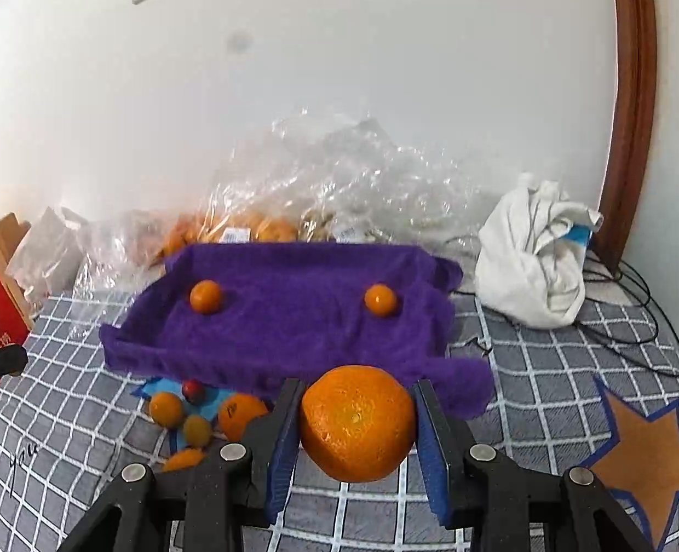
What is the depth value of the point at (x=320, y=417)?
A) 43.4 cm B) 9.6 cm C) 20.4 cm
B
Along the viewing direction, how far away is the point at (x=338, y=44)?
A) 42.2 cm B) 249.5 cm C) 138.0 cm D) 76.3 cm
A
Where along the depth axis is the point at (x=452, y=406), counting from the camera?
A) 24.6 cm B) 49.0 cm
A
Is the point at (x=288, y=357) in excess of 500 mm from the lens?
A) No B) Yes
A
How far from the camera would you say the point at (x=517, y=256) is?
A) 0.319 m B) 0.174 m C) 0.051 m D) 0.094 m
A
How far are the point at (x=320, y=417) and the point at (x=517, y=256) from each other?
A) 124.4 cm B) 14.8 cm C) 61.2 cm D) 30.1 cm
D
